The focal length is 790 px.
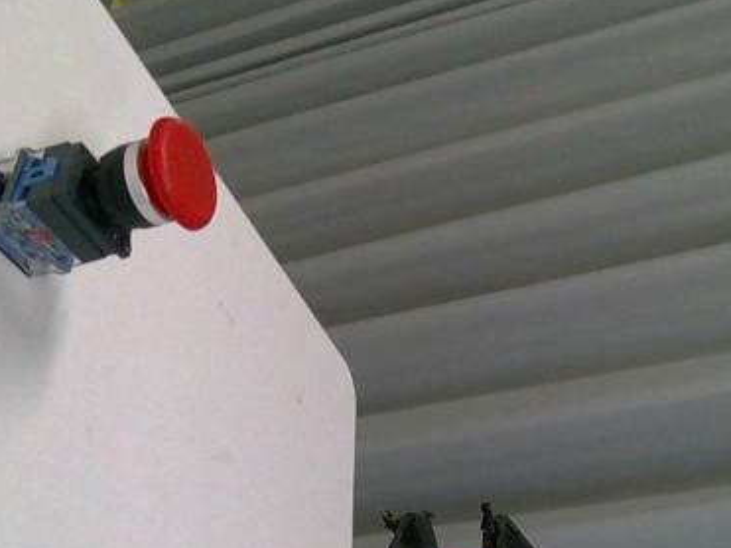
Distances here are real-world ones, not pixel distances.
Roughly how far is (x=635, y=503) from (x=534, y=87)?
0.66 meters

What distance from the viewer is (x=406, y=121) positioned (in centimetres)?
121.0

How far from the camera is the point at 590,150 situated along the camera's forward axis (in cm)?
107.6

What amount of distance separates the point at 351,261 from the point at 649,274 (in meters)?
0.38

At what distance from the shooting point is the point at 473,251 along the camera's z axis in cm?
99.8

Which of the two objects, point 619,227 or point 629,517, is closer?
point 629,517

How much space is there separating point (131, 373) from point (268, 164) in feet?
3.01

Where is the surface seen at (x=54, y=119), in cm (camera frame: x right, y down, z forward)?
(-12.6, -6.2, 32.7)

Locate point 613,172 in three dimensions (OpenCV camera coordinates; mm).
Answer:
(334, -135, 1072)

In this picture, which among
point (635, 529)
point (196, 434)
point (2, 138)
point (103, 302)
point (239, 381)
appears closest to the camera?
point (2, 138)

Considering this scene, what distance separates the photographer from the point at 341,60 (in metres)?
1.31

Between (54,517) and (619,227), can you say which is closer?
(54,517)

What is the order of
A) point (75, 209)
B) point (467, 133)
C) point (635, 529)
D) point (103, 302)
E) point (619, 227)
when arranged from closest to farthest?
point (75, 209) < point (103, 302) < point (635, 529) < point (619, 227) < point (467, 133)

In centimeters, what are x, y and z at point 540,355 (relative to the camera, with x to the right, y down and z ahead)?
(19.7, 9.3, 87.6)

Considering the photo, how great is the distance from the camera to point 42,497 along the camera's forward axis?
27.5 centimetres

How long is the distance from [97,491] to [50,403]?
43 mm

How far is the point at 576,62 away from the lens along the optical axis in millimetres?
1175

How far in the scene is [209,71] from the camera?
1.41m

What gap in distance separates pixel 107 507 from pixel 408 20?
118.0cm

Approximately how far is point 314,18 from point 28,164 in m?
1.24

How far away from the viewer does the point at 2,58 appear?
0.999 feet

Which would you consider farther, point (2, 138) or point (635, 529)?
point (635, 529)

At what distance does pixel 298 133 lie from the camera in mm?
1242
